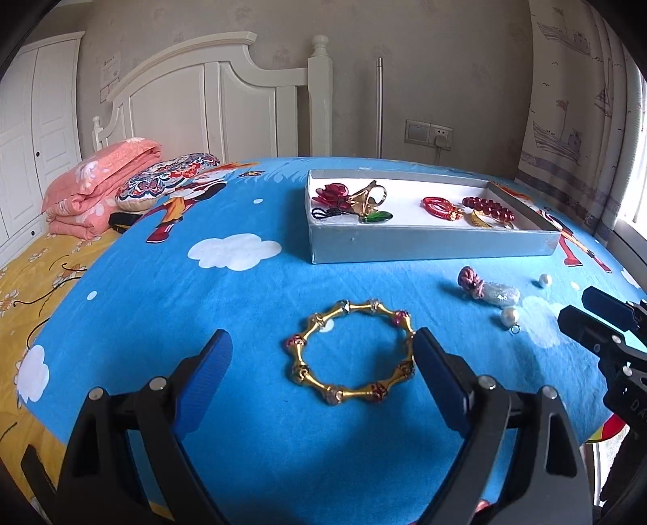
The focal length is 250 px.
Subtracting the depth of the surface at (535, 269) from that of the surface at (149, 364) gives -7.3 centimeters.
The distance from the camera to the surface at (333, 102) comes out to 75.2 centimeters.
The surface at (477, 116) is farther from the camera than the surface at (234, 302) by 48.6 centimeters.
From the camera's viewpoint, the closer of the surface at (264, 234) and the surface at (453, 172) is the surface at (264, 234).
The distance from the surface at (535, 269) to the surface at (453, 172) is 38.2 centimeters.
